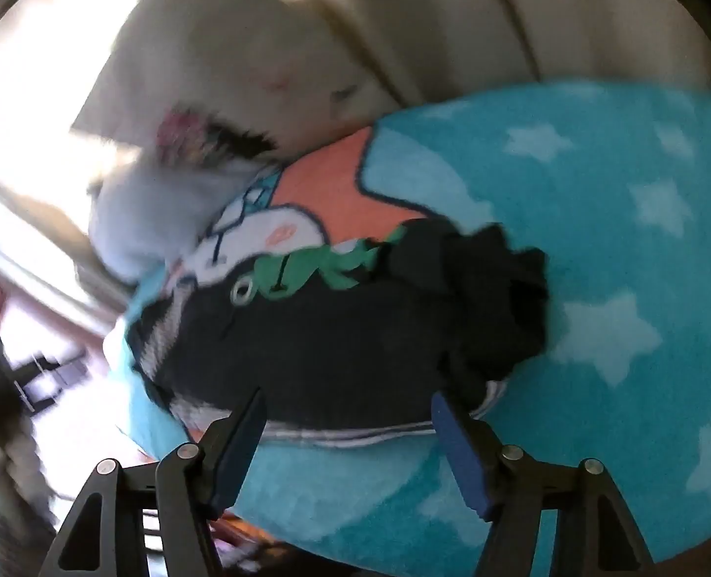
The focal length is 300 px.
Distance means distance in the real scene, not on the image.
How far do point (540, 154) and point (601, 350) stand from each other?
172mm

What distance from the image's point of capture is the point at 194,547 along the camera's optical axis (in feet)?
0.12

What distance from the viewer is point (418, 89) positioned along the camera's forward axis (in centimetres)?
27.1

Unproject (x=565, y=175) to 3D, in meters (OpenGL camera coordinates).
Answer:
(0.161, 0.090, -0.180)

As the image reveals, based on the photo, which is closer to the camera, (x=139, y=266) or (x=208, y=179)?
(x=208, y=179)

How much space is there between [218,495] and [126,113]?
1.166 ft

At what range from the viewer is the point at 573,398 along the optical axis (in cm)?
11.4

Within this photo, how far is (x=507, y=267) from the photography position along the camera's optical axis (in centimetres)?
14.4

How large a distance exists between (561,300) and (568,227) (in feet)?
0.18

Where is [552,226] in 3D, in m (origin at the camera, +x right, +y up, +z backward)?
(0.133, 0.044, -0.170)

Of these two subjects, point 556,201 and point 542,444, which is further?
point 556,201

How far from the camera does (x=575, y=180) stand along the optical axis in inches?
6.82

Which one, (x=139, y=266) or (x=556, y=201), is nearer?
(x=556, y=201)

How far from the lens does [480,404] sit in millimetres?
130

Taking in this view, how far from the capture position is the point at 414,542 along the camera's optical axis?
0.377 feet

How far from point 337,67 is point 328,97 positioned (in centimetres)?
3.3

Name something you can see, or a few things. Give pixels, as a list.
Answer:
- turquoise blanket (624, 218)
- green printed motif (304, 272)

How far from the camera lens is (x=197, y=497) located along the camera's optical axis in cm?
5.5
